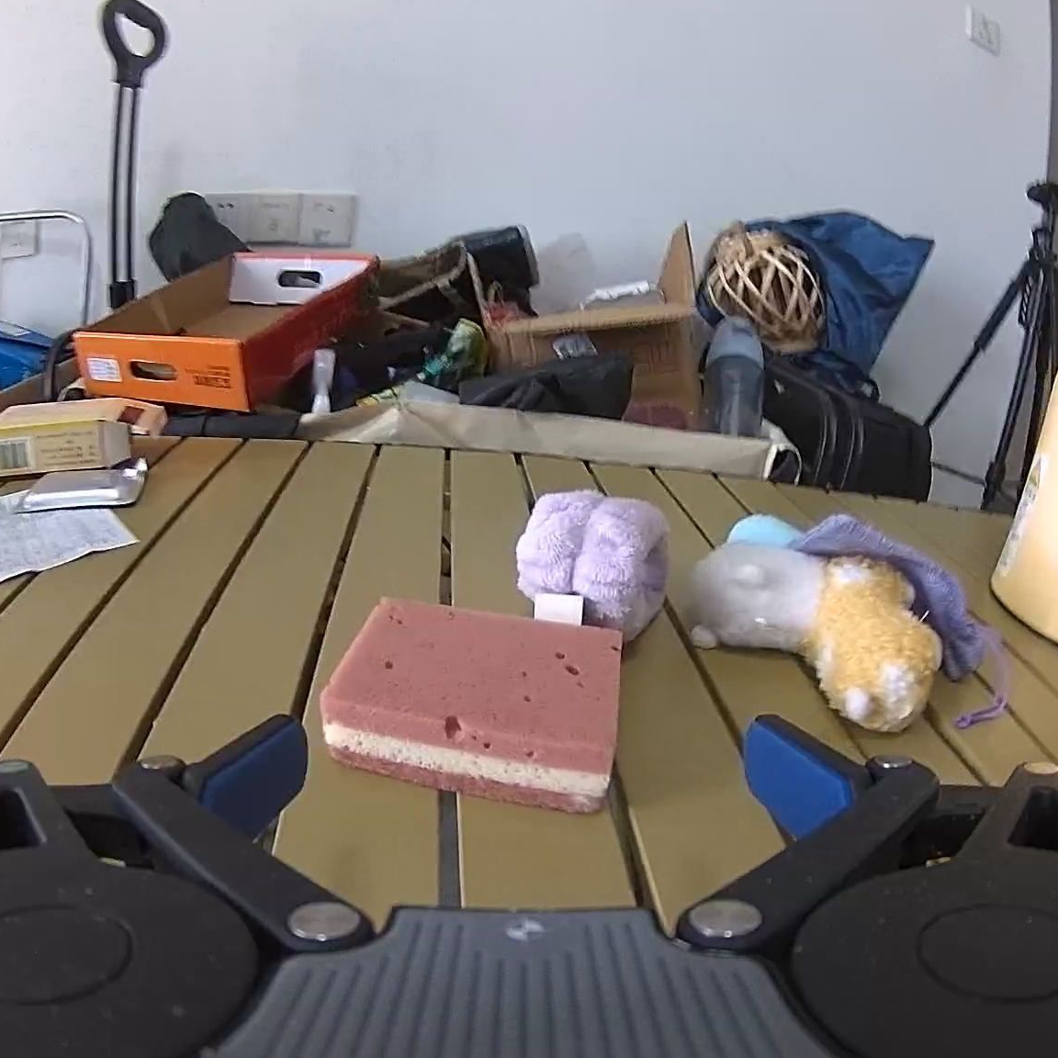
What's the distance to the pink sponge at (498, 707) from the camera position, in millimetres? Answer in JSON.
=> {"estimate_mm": 224}
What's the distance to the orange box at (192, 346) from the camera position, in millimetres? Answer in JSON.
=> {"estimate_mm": 557}
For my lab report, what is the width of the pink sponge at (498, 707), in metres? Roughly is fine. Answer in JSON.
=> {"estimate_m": 0.10}
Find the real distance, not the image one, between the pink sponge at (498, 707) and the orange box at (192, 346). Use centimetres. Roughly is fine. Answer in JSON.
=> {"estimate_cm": 51}
